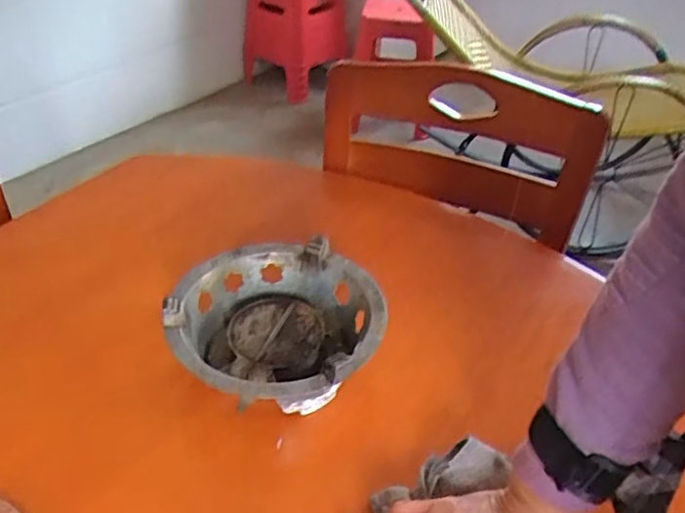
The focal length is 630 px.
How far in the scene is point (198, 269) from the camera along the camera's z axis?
0.615 metres

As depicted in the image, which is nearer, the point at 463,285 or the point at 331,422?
the point at 331,422

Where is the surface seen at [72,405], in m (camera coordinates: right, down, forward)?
(-0.246, 0.136, 0.572)

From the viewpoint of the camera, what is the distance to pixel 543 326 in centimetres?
68.9

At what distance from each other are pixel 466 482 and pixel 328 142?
0.605 meters

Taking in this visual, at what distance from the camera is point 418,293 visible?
686 millimetres

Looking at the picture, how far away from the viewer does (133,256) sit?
813 mm

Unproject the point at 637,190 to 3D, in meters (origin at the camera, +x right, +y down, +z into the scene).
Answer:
(1.105, -0.247, 2.351)

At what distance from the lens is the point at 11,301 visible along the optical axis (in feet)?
2.282

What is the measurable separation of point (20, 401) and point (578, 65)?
2.483 m

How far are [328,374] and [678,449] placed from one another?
259 millimetres

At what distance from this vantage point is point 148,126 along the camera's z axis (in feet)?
9.213

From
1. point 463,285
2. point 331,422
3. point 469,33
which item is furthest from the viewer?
point 469,33

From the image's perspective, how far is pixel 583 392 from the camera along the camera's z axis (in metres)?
0.412

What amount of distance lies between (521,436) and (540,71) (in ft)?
7.136

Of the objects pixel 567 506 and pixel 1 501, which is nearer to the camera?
pixel 567 506

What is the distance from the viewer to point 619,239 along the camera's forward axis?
233.2cm

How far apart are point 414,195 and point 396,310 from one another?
0.973 ft

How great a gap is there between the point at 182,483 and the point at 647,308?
38.2 centimetres

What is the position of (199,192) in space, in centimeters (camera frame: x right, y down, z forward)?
(-19.4, -8.7, 85.3)

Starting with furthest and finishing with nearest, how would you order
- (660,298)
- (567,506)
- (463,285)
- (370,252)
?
(370,252) → (463,285) → (567,506) → (660,298)

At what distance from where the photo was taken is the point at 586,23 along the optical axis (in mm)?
2554

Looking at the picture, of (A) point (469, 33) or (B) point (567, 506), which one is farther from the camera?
(A) point (469, 33)
